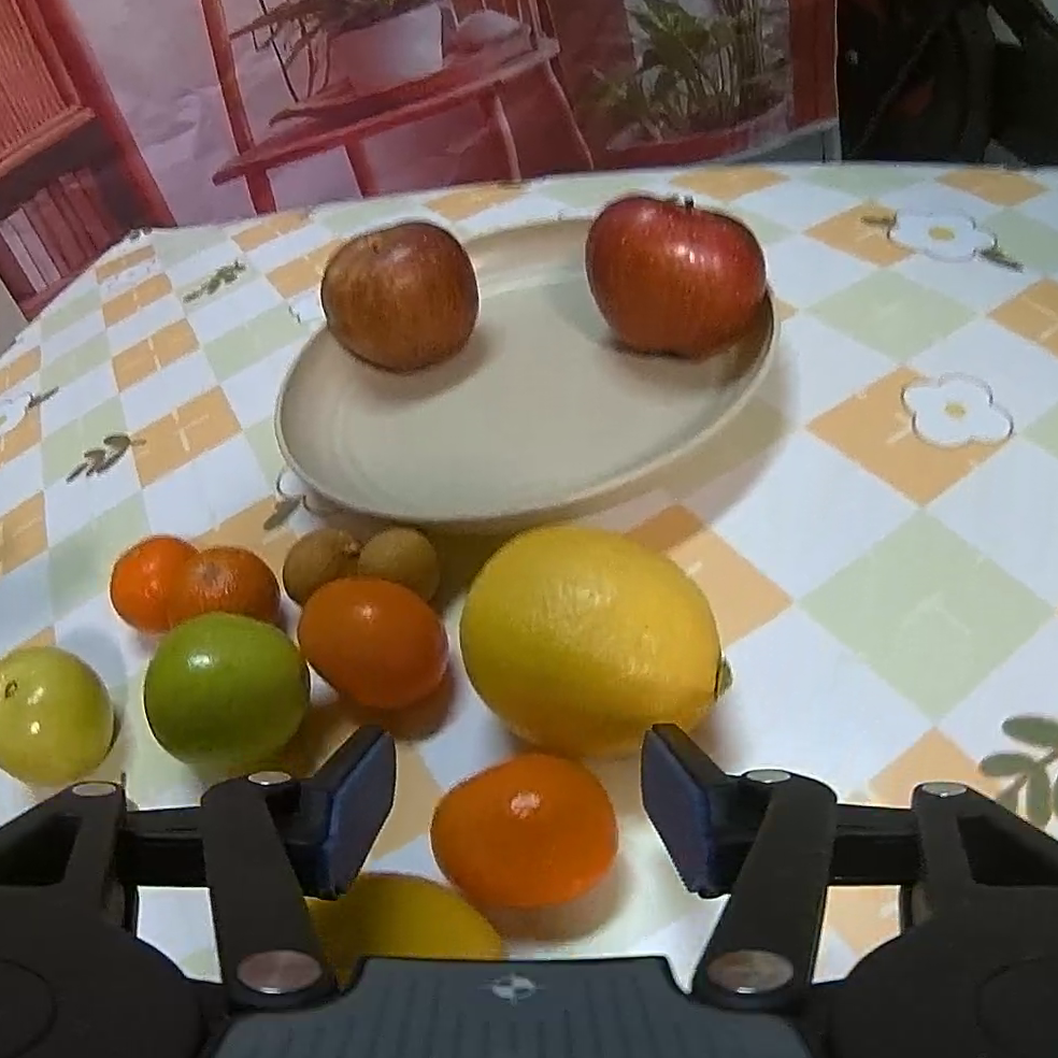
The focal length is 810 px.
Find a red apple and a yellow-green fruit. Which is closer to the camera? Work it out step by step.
Red apple: pixel (676, 273), depth ≈ 26.3 cm
Yellow-green fruit: pixel (586, 642), depth ≈ 17.1 cm
Comparison: 17.1 < 26.3
Closer to the camera: yellow-green fruit
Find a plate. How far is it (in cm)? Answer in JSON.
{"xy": [539, 418], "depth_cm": 29.6}
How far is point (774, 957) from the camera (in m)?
0.058
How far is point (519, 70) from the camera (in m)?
0.887
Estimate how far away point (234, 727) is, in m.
0.197
